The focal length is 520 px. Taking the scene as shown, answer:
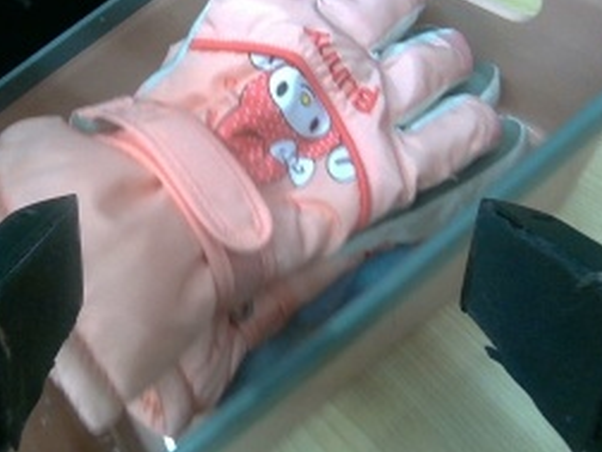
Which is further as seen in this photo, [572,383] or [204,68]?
[204,68]

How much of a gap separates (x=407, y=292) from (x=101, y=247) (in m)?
0.082

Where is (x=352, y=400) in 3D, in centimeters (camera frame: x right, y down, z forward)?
(1.9, 6.9, 21.5)

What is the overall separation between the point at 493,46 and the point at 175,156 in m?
0.169

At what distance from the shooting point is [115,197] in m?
0.125

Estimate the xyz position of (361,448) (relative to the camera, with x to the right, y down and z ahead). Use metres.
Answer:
(0.022, 0.084, 0.206)

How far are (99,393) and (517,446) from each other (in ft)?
0.497

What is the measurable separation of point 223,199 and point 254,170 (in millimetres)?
22

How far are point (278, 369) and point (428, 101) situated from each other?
0.109 m

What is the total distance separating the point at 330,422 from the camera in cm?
21.3

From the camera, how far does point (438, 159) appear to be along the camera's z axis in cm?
17.9

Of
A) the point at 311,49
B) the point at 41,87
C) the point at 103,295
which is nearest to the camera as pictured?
the point at 103,295

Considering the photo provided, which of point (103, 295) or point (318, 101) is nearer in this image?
point (103, 295)

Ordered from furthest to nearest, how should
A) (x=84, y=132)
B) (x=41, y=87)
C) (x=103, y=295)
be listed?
(x=41, y=87)
(x=84, y=132)
(x=103, y=295)

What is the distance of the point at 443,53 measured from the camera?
0.198 metres

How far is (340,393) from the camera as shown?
8.55 inches

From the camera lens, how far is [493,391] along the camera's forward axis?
209mm

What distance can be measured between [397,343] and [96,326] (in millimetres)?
139

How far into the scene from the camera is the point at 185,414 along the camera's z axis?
0.162 metres

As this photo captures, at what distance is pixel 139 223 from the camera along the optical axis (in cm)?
12.5

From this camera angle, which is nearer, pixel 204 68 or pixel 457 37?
pixel 204 68

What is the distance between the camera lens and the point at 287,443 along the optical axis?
0.212 meters

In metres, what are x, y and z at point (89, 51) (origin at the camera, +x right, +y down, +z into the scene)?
(-0.104, -0.086, 0.241)
